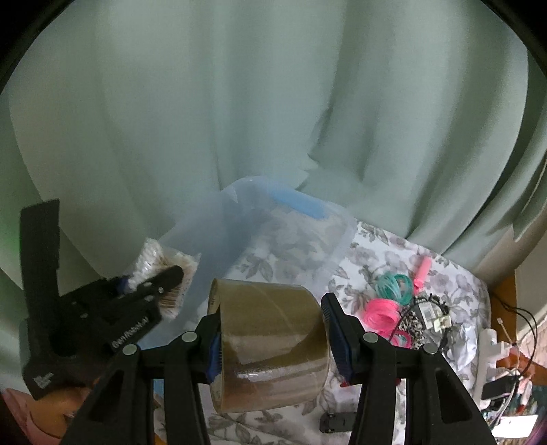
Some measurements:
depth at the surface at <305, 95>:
320 millimetres
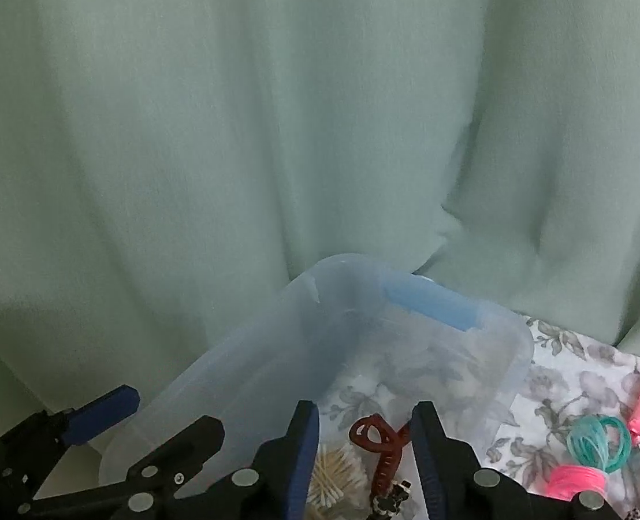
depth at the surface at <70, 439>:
140 millimetres
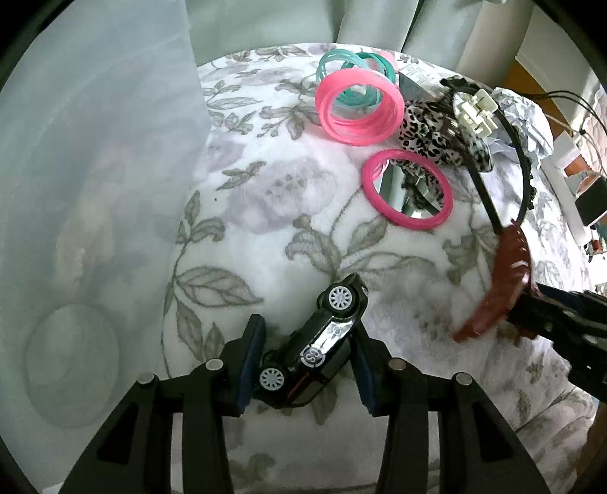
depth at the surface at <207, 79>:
234 millimetres
